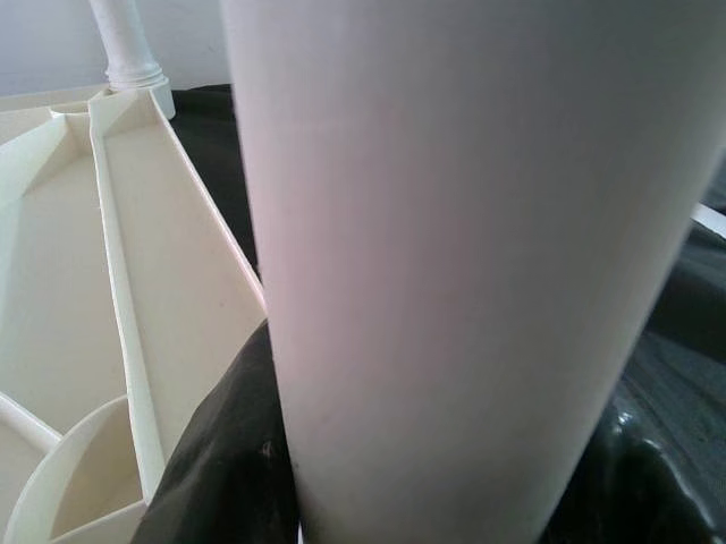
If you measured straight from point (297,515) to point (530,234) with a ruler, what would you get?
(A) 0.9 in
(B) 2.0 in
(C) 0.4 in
(B) 2.0 in
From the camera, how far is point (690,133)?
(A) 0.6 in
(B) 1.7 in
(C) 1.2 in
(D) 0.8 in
(B) 1.7 in
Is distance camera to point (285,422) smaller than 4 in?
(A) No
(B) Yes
(B) Yes
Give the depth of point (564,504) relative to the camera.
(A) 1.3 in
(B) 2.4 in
(B) 2.4 in
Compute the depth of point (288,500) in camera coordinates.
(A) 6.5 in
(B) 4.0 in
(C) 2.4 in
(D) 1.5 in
(C) 2.4 in
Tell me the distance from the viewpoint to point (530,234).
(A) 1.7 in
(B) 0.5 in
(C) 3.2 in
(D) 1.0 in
(A) 1.7 in
